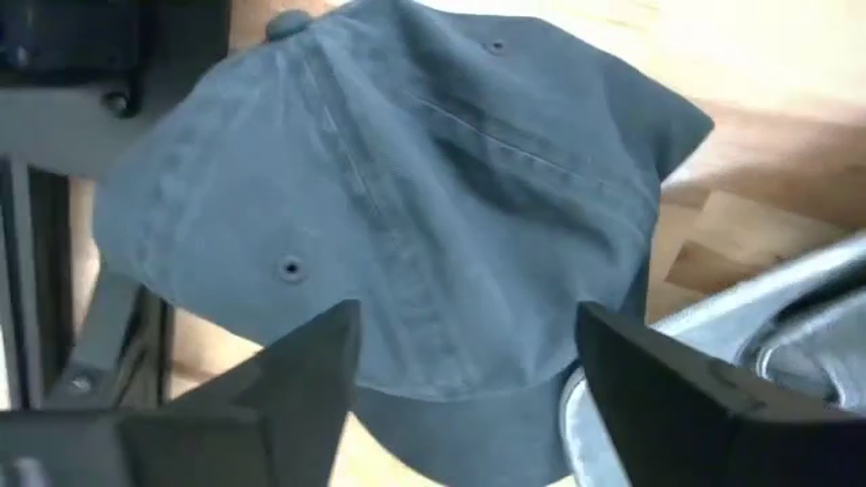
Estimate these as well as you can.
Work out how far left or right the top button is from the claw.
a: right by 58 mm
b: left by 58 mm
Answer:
b
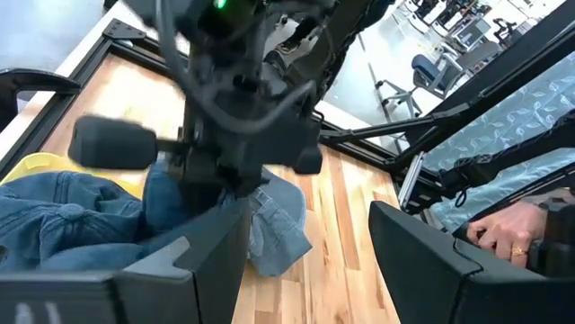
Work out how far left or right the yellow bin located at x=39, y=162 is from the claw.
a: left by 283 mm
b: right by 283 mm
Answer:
a
